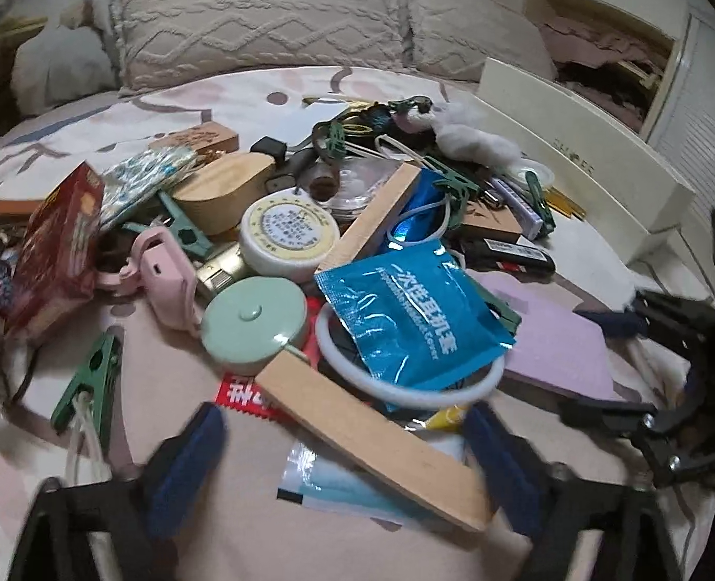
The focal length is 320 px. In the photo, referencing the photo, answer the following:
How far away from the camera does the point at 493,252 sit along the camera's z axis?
189mm

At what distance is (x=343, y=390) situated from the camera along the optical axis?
0.353ft

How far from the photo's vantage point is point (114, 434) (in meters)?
0.09

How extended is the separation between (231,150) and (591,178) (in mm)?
368

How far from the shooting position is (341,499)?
9.5 centimetres

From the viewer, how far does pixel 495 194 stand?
22.0 centimetres

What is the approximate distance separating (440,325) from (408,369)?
2.1 cm

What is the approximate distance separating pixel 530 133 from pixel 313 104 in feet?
0.86

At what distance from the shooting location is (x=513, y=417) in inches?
5.00

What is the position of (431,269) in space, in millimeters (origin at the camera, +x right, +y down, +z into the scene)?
(32, -9, 136)

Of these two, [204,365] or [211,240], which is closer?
[204,365]

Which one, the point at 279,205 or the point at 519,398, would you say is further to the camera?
the point at 279,205

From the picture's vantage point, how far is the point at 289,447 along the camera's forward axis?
107mm

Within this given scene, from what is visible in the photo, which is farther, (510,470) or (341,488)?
(341,488)

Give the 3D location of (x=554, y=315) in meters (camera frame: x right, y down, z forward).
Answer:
(0.114, 0.012, 0.161)

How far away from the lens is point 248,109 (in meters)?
0.31

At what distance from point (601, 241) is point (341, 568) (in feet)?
1.18

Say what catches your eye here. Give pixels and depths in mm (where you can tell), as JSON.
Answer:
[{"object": "green round case", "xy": [254, 330], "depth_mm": 124}, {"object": "pale blue packet", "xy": [340, 477], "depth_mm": 100}, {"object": "red box", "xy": [63, 251]}, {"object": "blue foil packet", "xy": [414, 319], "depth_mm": 119}, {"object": "notebook", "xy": [555, 346], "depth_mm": 146}, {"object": "white ring", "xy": [414, 393]}]
